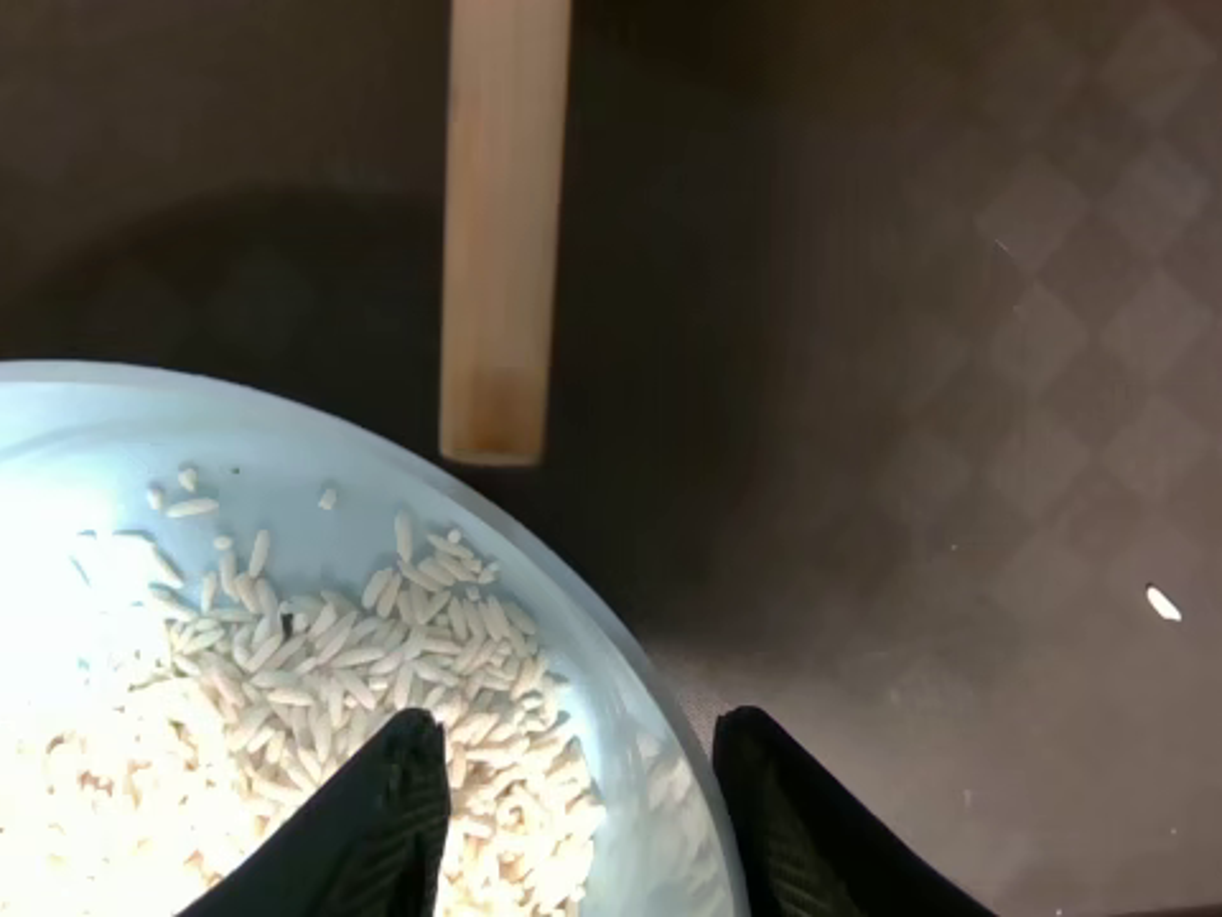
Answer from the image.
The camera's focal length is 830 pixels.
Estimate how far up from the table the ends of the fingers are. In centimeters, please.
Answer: 2.6
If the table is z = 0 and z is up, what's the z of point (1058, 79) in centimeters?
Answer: 0.0
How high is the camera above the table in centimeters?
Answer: 11.4
